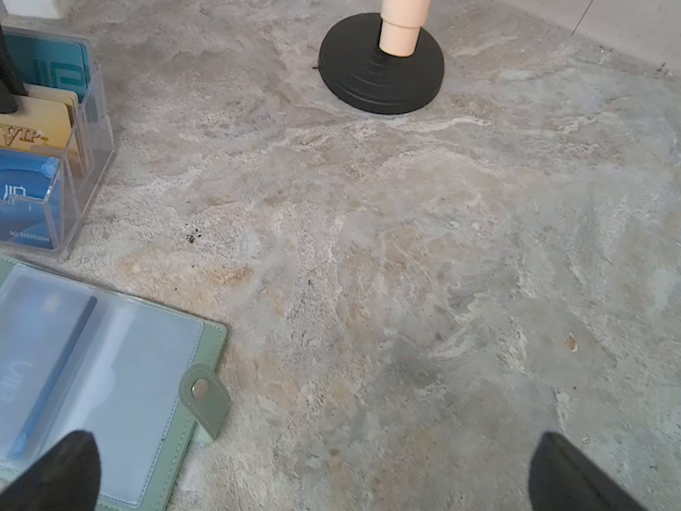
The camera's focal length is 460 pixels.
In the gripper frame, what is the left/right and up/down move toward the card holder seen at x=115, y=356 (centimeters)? Left by 11.0 cm, down by 11.6 cm.
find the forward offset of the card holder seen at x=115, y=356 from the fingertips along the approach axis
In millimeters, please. 146 mm.
